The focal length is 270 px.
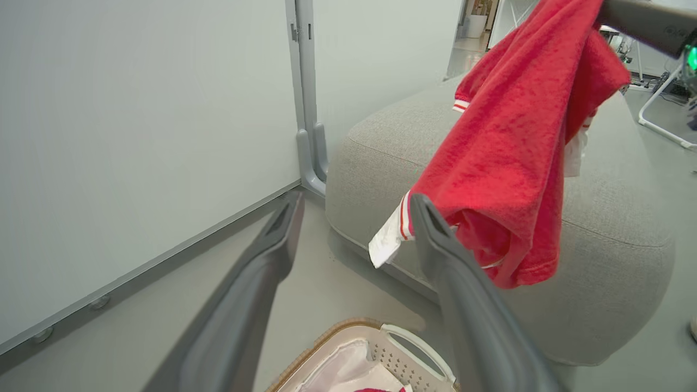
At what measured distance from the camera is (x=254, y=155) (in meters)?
0.632

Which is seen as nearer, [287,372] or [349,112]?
[287,372]

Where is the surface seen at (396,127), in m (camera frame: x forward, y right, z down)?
(0.498, 0.089, -0.113)

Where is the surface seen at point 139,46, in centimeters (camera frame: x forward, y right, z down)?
(38.6, -31.2, -21.3)

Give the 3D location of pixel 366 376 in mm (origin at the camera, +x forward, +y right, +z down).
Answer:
(395, 27, 283)

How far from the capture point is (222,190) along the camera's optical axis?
604 mm

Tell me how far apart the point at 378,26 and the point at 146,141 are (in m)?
0.677

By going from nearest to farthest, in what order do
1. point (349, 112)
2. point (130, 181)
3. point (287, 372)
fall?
point (287, 372) < point (130, 181) < point (349, 112)

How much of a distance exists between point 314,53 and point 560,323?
0.696 m

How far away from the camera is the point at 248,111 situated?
1.884 feet

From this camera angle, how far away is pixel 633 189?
0.339m

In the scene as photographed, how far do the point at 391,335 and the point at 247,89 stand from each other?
526 millimetres

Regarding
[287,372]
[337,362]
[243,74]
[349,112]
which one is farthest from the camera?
[349,112]

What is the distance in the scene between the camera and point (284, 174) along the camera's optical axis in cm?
73.6

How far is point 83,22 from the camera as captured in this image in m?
0.327

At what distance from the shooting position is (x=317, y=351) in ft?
1.131

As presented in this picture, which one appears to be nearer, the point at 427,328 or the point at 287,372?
the point at 287,372

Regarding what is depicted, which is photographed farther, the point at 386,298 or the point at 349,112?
the point at 349,112

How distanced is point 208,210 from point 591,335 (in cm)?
69.3

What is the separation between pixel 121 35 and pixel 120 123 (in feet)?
0.422

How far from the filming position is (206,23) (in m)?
0.445

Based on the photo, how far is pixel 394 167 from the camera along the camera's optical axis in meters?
0.441

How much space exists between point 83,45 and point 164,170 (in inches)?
8.62
